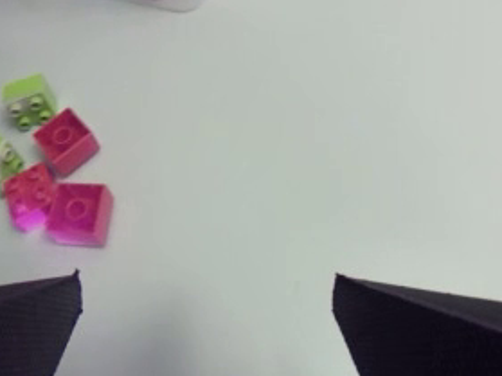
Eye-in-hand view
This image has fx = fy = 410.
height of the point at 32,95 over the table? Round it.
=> about 3 cm
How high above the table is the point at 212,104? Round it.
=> about 0 cm
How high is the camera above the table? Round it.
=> about 22 cm
